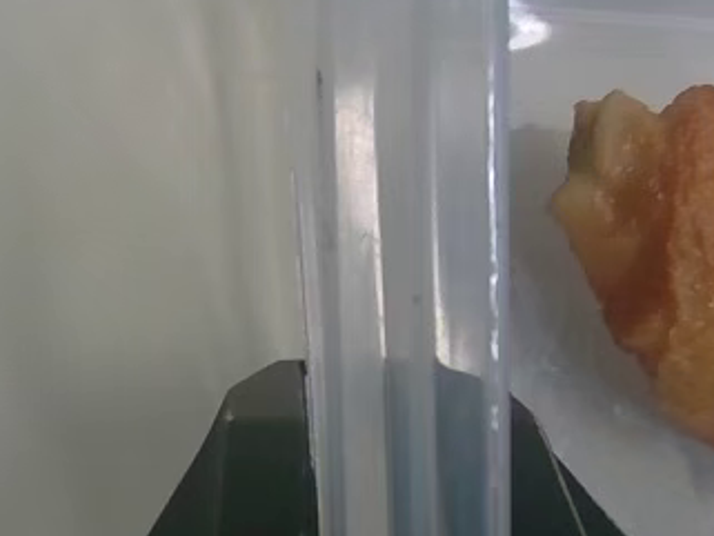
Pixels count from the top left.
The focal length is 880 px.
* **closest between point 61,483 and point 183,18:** point 61,483
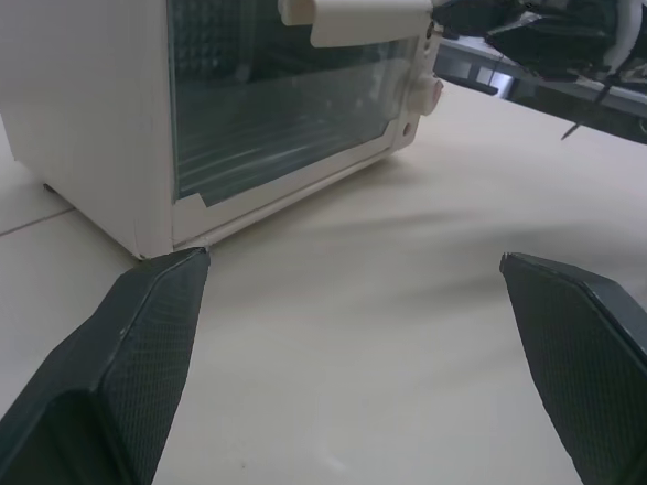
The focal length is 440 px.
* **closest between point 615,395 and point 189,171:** point 615,395
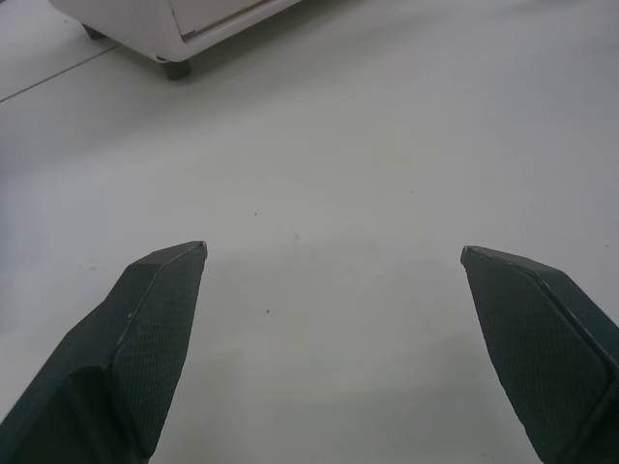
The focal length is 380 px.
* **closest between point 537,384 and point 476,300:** point 537,384
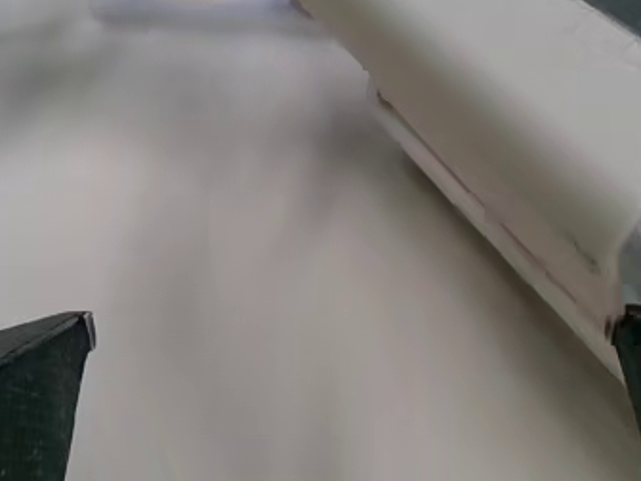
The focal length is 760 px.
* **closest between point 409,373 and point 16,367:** point 16,367
